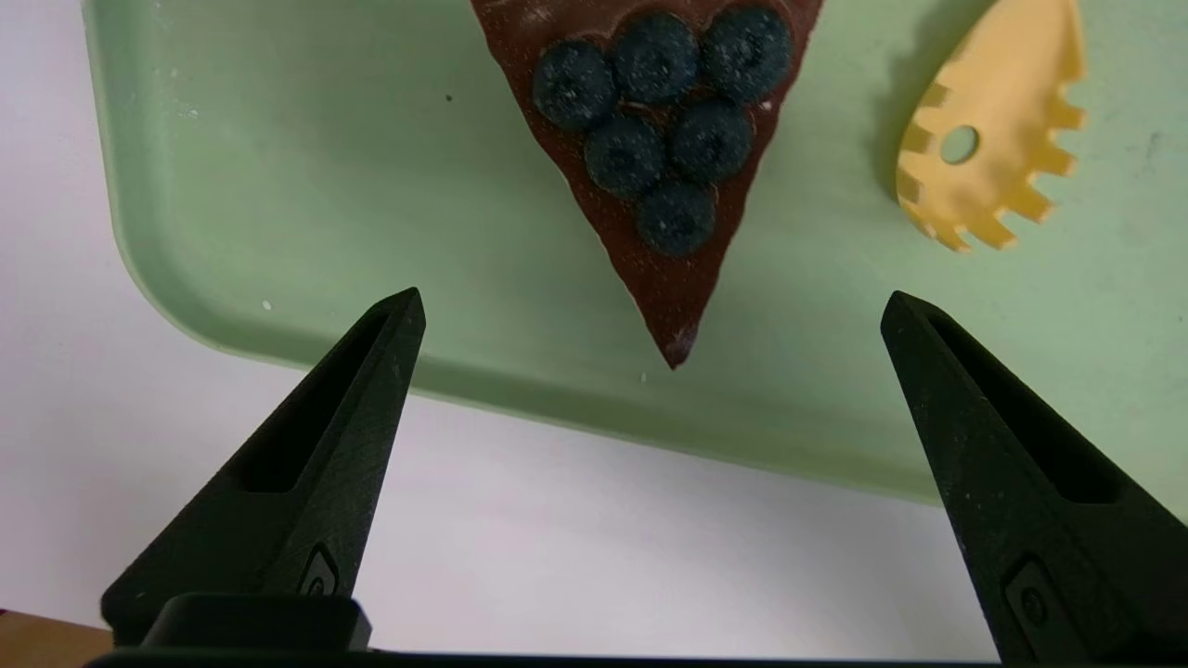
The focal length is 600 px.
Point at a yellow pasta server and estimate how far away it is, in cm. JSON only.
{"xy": [993, 158], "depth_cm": 15.3}
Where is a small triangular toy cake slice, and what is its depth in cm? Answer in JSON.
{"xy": [654, 158], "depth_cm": 11.6}
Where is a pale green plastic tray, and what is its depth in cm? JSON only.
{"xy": [279, 233], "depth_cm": 18.1}
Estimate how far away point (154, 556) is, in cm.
6.4
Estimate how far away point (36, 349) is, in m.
0.206
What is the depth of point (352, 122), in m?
0.166
